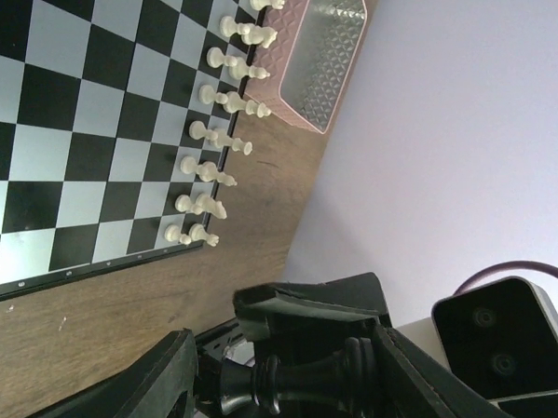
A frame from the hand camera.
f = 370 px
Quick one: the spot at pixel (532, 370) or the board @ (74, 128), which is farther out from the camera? the board @ (74, 128)
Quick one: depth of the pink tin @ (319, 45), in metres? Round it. 0.50 m
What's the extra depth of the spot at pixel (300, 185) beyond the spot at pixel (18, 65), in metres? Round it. 0.45 m
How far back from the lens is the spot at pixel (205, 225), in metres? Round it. 0.39 m
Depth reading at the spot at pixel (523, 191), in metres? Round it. 0.61 m
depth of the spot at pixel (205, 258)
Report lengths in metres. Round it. 0.44 m
